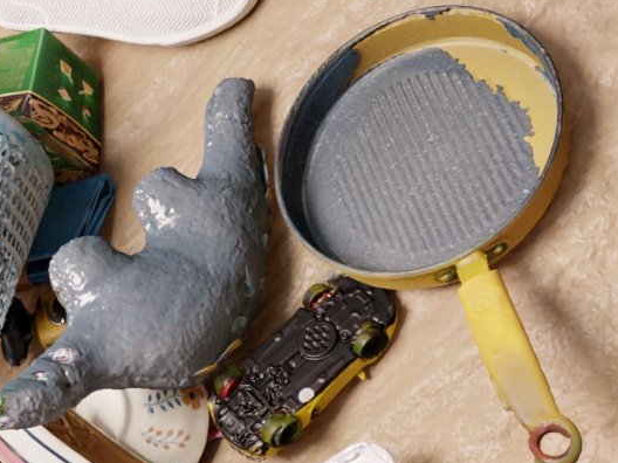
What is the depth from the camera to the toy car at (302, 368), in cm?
74.9
